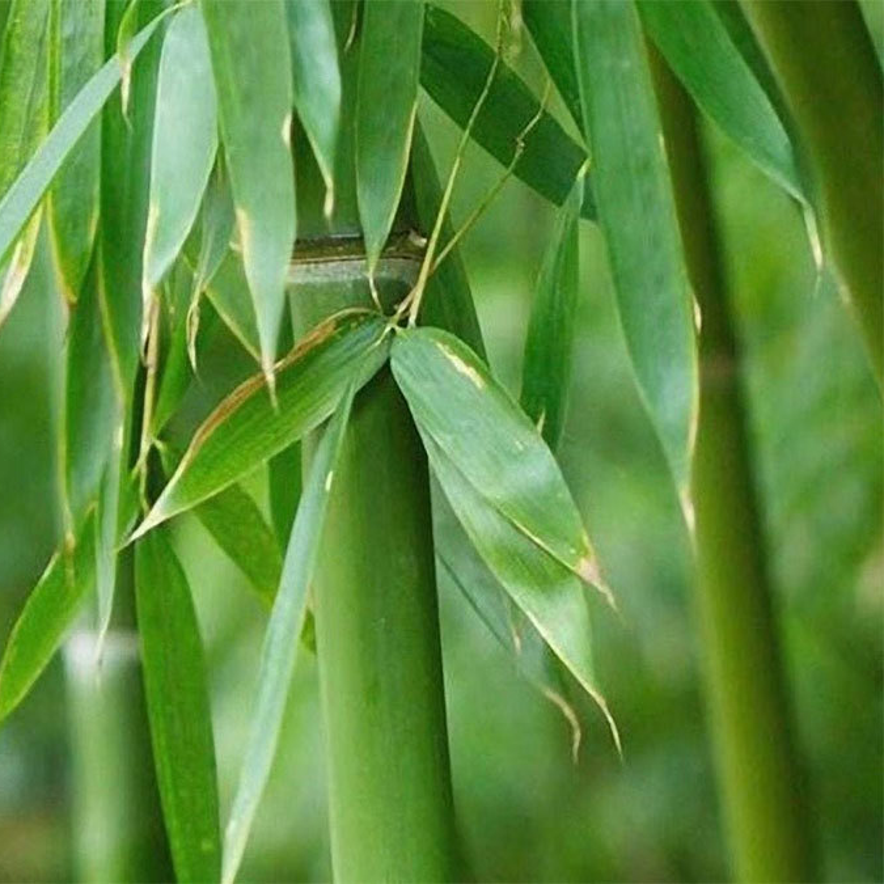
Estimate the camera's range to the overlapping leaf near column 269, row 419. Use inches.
30.0 inches
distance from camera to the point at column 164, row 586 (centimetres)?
86.1 centimetres
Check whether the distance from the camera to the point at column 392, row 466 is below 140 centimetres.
Yes
